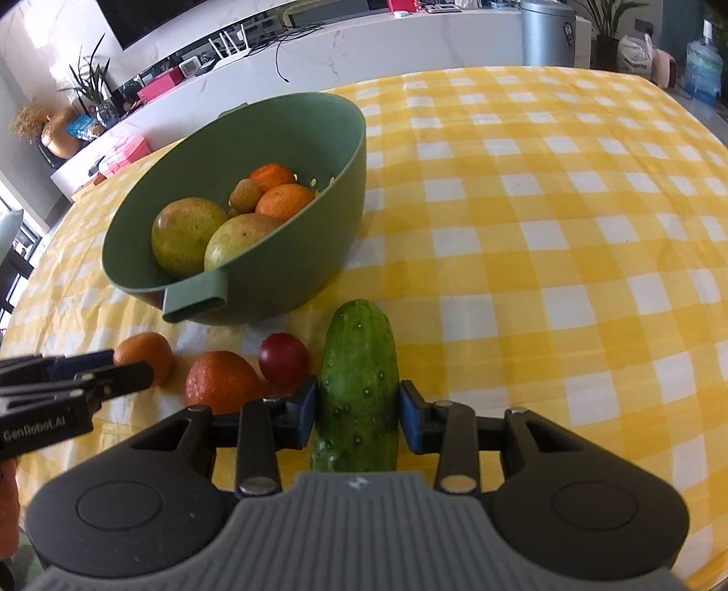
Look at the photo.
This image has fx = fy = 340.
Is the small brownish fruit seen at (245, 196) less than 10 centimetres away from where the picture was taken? no
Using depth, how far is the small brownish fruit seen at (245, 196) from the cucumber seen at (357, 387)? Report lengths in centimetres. 17.7 centimetres
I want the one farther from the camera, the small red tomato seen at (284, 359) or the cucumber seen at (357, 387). the small red tomato
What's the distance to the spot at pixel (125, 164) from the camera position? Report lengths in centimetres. 142.7 centimetres
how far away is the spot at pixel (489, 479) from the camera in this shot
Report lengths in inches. 5.1 inches
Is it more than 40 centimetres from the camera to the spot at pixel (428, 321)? no
